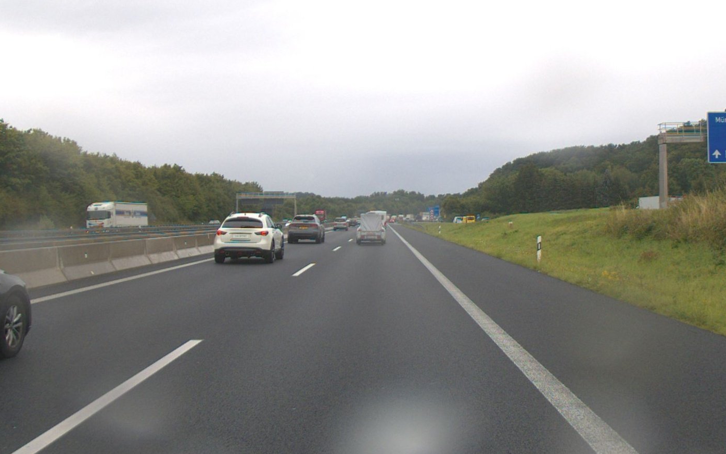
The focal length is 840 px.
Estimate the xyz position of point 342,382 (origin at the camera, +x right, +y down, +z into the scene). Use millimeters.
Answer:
(-195, 1392, 7907)

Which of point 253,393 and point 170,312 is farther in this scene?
point 170,312

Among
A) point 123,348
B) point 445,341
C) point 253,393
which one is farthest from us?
point 445,341

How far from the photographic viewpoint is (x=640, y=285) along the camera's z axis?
766 inches

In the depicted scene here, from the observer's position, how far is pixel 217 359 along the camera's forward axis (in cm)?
931

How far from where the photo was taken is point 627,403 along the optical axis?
276 inches

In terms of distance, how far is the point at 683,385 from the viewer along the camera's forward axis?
7.87 meters

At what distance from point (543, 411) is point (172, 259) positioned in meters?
23.3

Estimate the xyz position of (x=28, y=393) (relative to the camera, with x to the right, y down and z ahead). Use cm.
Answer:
(-293, 139, 751)

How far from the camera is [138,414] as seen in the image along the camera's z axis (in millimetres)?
6666

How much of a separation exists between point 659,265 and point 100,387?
19658mm

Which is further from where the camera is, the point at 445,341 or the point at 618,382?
the point at 445,341

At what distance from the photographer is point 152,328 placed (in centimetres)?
1182

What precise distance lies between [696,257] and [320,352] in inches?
655

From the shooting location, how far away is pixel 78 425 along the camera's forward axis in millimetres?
6324

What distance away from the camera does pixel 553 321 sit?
42.0 feet

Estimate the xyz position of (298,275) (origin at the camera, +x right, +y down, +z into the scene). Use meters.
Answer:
(-1.72, 1.24, 22.82)

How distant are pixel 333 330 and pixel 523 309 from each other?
431 centimetres

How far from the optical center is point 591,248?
33247mm

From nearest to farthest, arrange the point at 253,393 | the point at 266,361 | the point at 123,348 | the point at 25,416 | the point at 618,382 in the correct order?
the point at 25,416 → the point at 253,393 → the point at 618,382 → the point at 266,361 → the point at 123,348

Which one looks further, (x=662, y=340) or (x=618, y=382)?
(x=662, y=340)

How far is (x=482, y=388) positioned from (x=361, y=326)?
448 cm

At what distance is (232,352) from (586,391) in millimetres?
4072
